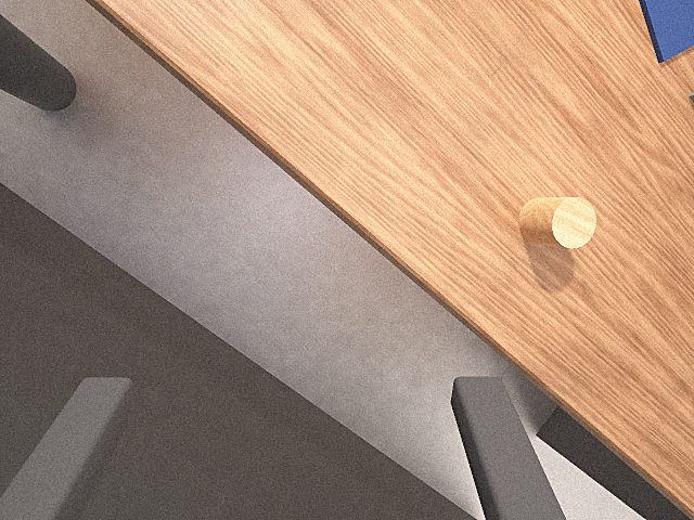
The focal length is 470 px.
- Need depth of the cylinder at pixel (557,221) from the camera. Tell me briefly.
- The cylinder at pixel (557,221) has a depth from the camera of 26 centimeters.
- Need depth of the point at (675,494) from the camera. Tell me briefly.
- The point at (675,494) has a depth from the camera of 35 centimeters.
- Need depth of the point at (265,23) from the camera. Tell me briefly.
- The point at (265,23) has a depth from the camera of 24 centimeters.
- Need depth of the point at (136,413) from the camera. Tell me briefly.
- The point at (136,413) has a depth from the camera of 49 centimeters.
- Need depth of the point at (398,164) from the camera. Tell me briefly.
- The point at (398,164) has a depth from the camera of 27 centimeters.
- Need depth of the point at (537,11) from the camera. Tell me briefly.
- The point at (537,11) has a depth from the camera of 28 centimeters.
